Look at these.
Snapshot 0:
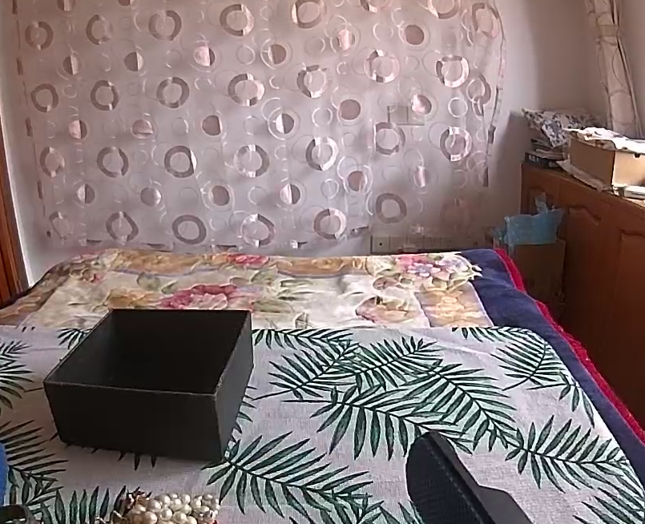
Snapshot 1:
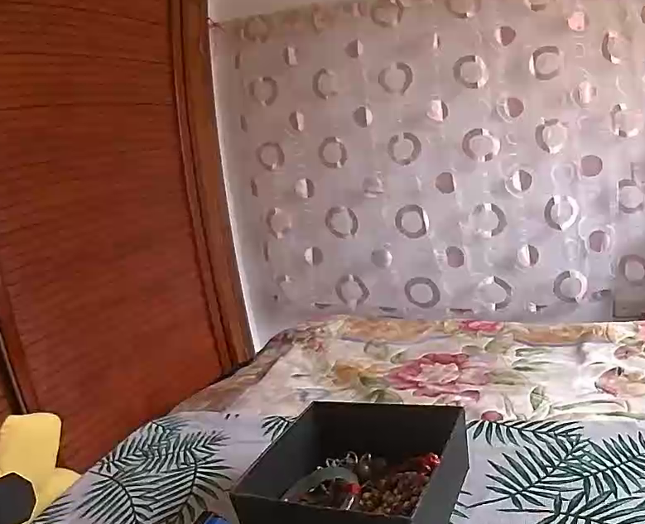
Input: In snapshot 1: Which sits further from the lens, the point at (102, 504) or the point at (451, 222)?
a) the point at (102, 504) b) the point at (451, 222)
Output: b) the point at (451, 222)
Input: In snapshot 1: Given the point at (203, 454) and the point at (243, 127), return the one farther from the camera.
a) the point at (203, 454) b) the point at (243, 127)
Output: b) the point at (243, 127)
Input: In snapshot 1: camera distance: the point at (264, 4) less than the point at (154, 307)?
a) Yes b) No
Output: b) No
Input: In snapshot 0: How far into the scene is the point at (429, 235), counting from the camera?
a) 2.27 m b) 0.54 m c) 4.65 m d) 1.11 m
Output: a) 2.27 m
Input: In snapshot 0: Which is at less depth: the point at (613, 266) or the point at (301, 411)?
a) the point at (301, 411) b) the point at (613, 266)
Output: a) the point at (301, 411)
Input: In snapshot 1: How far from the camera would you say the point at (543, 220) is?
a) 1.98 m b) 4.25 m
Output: a) 1.98 m
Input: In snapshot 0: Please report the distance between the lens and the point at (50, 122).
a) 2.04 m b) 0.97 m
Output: a) 2.04 m
